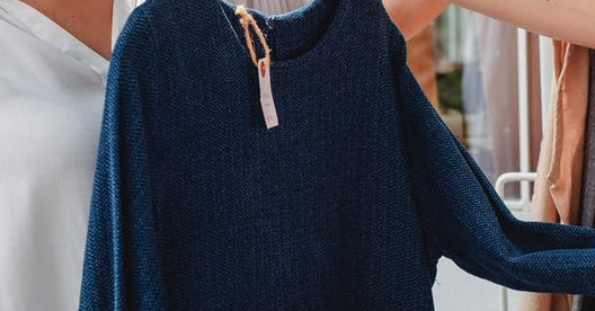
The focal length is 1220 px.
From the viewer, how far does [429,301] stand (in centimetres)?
159

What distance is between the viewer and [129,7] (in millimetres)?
1540

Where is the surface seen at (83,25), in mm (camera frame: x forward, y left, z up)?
(1526, 263, 161)

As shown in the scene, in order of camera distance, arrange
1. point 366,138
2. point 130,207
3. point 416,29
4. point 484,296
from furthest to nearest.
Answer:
1. point 484,296
2. point 416,29
3. point 366,138
4. point 130,207

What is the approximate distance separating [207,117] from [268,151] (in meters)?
0.10

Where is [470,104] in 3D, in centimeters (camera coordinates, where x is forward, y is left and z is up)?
(294, -42, 12)

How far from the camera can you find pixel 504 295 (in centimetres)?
232

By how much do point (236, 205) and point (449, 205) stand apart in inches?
11.9

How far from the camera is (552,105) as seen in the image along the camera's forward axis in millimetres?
1756

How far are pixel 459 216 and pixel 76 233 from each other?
18.8 inches

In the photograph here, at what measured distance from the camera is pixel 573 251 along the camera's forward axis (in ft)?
4.98

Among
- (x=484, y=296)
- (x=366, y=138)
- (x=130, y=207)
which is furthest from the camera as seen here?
(x=484, y=296)

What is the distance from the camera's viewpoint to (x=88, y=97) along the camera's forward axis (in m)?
1.48

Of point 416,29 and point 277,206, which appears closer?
point 277,206

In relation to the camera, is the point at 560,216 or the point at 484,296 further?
the point at 484,296

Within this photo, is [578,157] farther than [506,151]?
No

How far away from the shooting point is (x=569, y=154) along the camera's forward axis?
5.59 feet

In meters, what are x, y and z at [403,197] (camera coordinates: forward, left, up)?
(1.56, -0.14, -0.05)

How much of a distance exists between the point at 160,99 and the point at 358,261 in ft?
1.21

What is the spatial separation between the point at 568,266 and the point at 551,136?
0.31 m

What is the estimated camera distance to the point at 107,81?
132 cm

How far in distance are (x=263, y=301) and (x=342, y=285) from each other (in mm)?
133

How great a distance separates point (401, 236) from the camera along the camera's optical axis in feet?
5.12
